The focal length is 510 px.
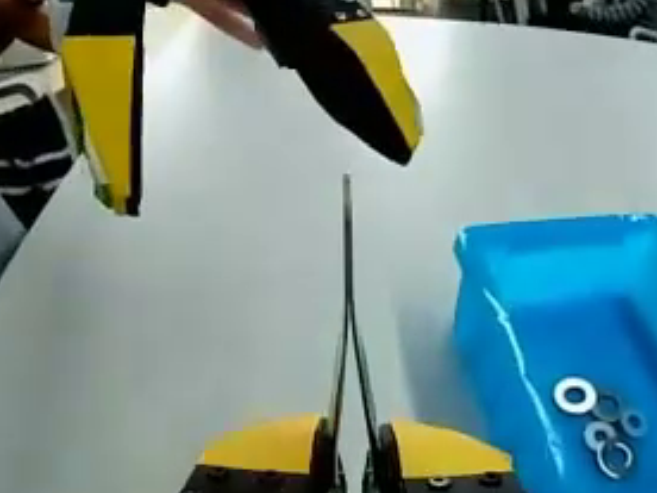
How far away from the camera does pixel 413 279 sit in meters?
0.27

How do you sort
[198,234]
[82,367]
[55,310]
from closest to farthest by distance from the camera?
[82,367]
[55,310]
[198,234]

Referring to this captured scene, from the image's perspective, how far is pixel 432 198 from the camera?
326 mm

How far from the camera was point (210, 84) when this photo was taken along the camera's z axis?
0.49 meters

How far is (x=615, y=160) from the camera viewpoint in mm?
371

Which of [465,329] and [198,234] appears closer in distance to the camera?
[465,329]

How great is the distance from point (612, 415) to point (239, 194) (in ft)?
0.84

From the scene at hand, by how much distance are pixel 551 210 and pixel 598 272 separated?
0.09 metres

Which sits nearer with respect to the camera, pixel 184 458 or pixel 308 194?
pixel 184 458

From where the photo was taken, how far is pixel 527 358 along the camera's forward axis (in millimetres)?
219

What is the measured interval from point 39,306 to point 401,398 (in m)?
0.20

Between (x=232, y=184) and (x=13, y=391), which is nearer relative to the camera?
(x=13, y=391)

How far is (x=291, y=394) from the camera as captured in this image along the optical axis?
0.21 m

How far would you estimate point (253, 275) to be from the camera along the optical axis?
268 millimetres

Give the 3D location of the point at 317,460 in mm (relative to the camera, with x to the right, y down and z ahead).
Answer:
(-3, 42, 93)

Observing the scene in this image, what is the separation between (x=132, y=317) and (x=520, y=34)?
0.69 m

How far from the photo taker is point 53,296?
0.25 metres

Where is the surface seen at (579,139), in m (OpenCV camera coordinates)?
(0.223, -0.092, 0.401)

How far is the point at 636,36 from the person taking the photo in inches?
65.76

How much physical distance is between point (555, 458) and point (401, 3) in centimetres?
369.2

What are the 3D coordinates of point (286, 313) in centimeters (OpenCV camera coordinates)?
(-2.1, 3.3, 24.8)

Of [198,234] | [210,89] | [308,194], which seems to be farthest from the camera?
[210,89]

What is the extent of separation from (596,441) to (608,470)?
14 mm
